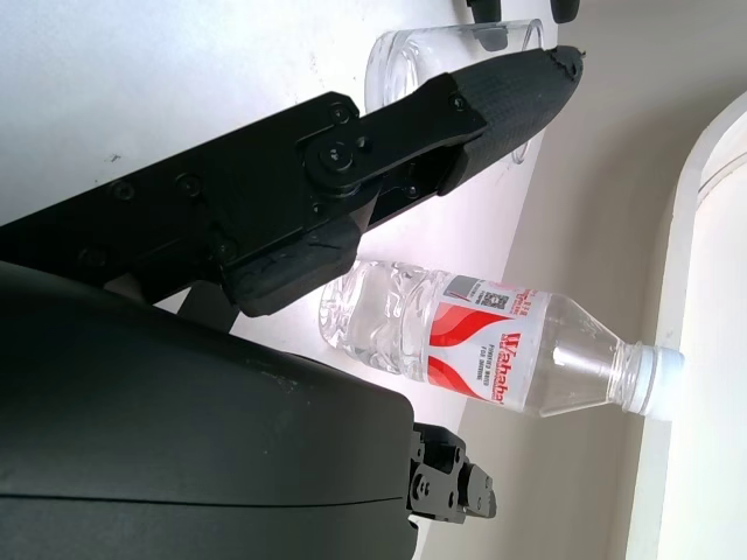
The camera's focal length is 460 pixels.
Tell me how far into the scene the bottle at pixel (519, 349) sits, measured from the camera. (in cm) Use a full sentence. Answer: In this image, the depth of the bottle at pixel (519, 349) is roughly 20.0 cm.
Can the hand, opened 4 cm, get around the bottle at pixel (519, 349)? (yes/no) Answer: no
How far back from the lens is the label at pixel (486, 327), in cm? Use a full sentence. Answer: From where the picture was taken, the label at pixel (486, 327) is about 20.7 cm away.
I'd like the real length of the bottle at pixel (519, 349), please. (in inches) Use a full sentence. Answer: In real life, the bottle at pixel (519, 349) is about 6.6 in long.
